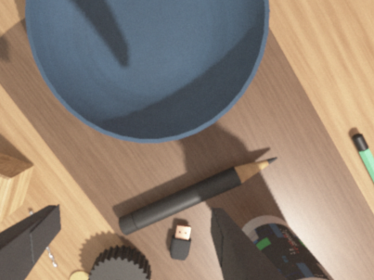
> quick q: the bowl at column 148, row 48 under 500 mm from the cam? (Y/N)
Y.
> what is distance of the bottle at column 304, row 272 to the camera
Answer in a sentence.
Seen from the camera, the bottle at column 304, row 272 lies at a depth of 179 mm.
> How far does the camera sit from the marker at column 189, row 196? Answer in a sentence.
The distance between the lens and the marker at column 189, row 196 is 236 mm.
